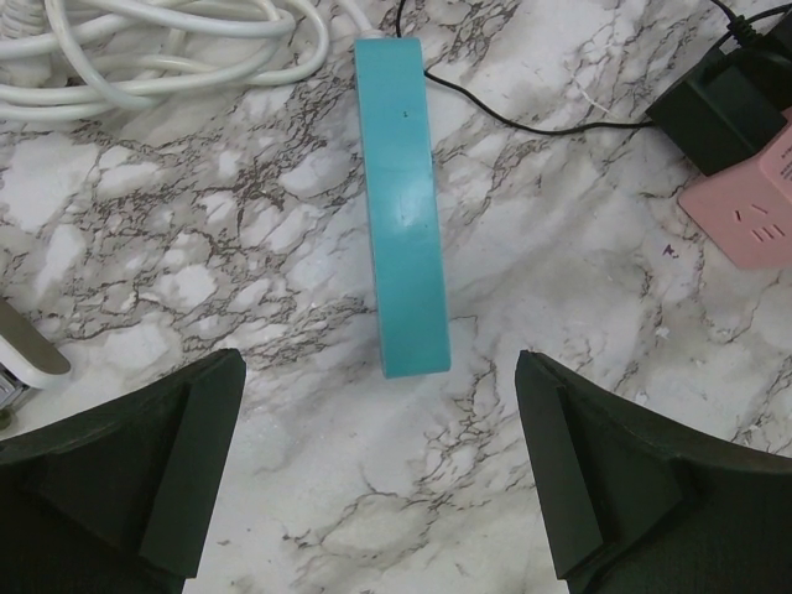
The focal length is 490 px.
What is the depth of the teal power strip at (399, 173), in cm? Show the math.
Real size ≈ 15.3 cm
Endpoints: (387, 38), (418, 374)
Apparent size = √((418 − 387)² + (374 − 38)²) = 337 px
Distance from the camera = focal length × real size ÷ apparent size = 490 × 15.3 ÷ 337 = 22.2 cm
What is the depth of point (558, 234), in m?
0.27
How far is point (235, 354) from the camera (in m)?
0.14
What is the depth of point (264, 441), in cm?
26.2
